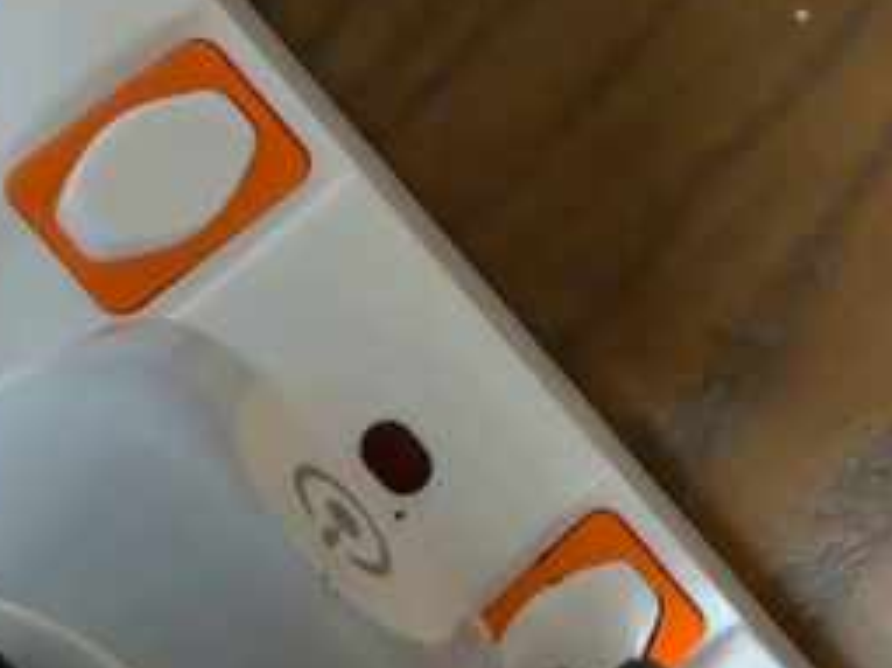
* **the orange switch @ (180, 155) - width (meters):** 0.022
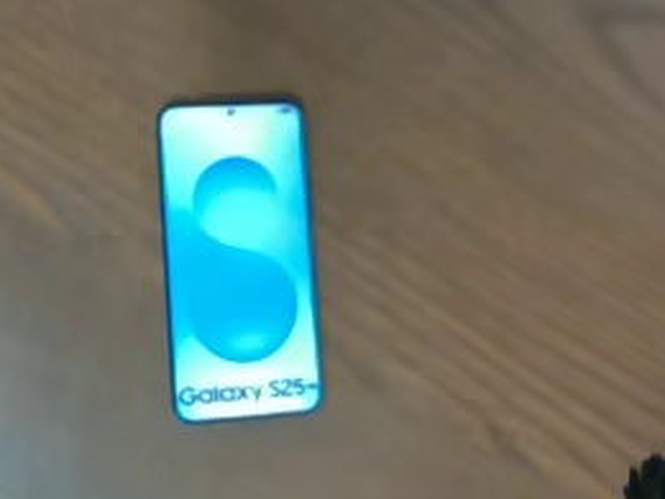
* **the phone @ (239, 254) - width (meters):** 0.077
